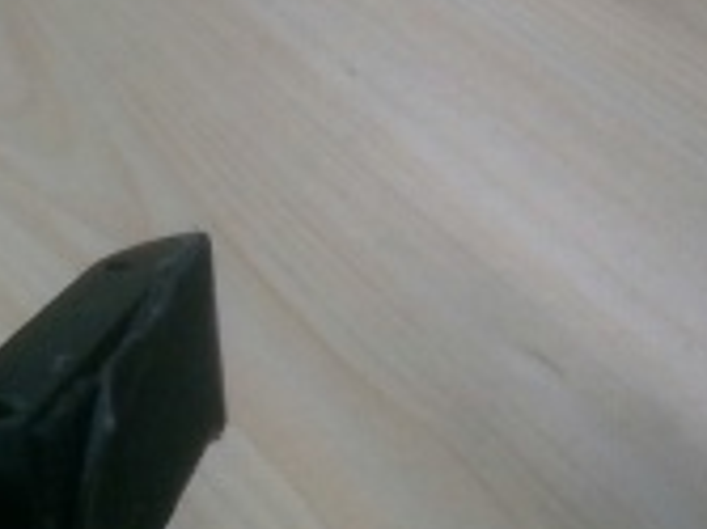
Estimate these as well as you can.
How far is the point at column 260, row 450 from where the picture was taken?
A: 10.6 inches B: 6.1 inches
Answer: B
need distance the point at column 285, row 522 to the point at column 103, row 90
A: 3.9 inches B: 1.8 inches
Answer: A
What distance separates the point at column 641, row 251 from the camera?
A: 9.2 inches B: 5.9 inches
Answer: B
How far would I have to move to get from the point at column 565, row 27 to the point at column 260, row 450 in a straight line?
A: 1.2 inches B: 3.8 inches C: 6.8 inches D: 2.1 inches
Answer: B
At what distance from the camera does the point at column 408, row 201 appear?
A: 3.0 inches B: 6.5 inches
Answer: B
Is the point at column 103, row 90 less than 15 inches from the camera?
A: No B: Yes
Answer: B
